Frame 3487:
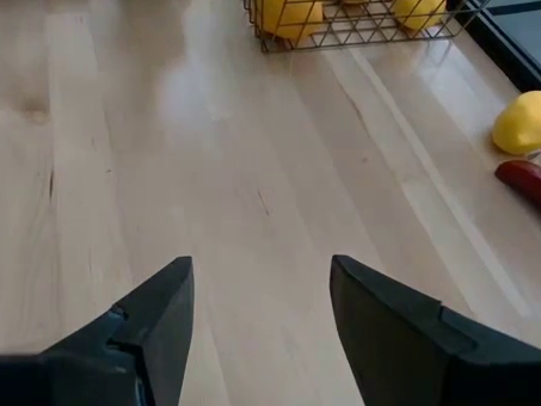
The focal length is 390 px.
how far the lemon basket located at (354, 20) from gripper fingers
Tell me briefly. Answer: roughly 17.4 in
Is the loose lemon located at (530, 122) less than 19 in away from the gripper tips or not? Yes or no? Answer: Yes
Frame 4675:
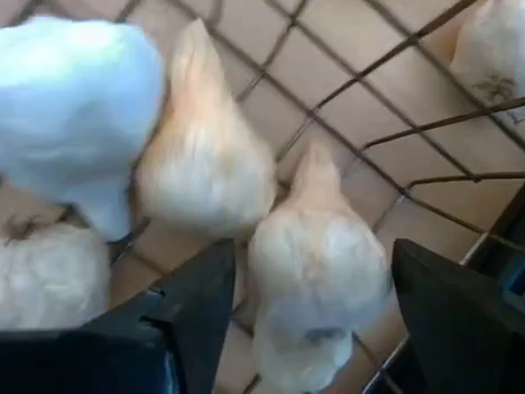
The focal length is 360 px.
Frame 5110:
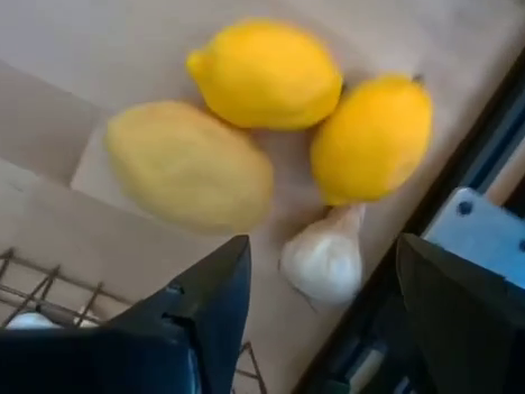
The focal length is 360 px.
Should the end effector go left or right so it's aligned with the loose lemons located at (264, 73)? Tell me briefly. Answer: For the loose lemons located at (264, 73), it's left.
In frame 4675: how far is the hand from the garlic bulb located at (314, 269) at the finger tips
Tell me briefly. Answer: Something like 0.8 in.
